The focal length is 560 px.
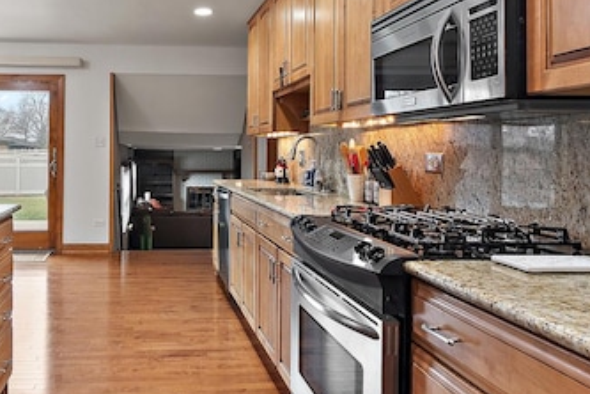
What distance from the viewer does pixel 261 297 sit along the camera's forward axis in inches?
122

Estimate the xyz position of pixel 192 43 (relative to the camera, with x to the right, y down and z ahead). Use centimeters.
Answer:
(-114, -170, 598)

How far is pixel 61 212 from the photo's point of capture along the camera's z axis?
19.2ft

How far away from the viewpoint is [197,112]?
6526 millimetres

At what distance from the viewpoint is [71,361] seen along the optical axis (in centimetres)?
297

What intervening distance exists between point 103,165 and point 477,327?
5342 millimetres

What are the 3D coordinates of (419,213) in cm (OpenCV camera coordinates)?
(45, 5, 227)

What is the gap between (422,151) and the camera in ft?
8.96

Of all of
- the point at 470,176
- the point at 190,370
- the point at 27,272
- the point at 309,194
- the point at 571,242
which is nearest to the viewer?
the point at 571,242

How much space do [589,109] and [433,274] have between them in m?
0.71

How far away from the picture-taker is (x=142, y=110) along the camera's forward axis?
6.34 m

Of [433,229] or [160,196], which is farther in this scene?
[160,196]

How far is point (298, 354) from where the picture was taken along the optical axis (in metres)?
2.27

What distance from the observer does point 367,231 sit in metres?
1.92

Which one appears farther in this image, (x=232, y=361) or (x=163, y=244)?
(x=163, y=244)

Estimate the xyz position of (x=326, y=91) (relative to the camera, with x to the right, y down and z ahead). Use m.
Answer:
(0.15, -0.56, 3.00)

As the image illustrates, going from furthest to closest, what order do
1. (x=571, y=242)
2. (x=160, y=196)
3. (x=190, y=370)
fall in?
(x=160, y=196) → (x=190, y=370) → (x=571, y=242)

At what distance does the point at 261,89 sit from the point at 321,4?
1.57 m

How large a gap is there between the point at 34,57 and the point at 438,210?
15.8 ft

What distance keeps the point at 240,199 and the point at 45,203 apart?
10.5 ft

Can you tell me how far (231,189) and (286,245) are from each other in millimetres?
1646

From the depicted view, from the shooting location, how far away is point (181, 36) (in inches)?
219

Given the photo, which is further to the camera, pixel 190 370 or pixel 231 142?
pixel 231 142
